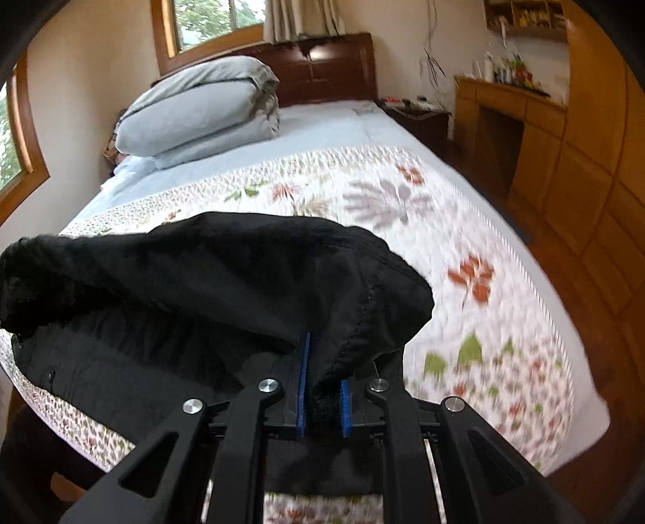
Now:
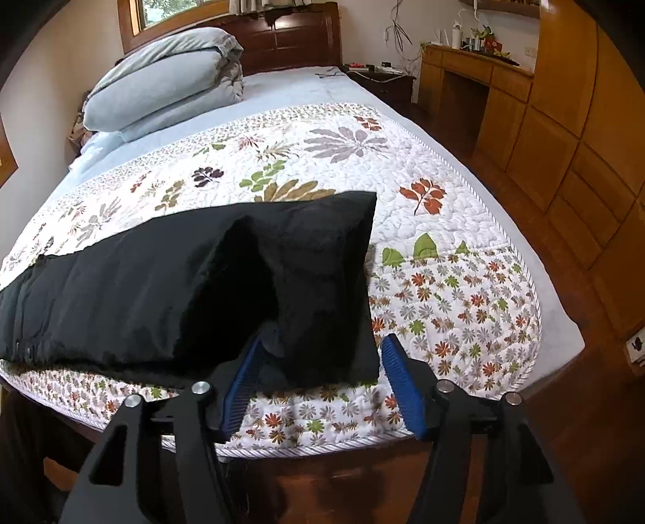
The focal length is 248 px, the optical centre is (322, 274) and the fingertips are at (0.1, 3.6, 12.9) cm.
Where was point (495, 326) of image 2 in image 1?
[527, 432]
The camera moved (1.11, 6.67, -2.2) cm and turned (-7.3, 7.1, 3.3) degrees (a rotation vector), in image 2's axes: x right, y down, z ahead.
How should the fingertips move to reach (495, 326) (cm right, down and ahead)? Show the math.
In image 1: (527, 432)
Lens distortion: too large to triangulate
Estimated depth ≈ 19.4 cm
Right of the camera ≈ 16.9 cm
Down from the camera ≈ 5.1 cm
Offset = (right, down, depth) − fingertips = (16.9, 5.1, 19.4) − (0.1, 3.6, 12.9) = (16.8, 1.5, 6.5) cm
Is that point where the fingertips would close? no
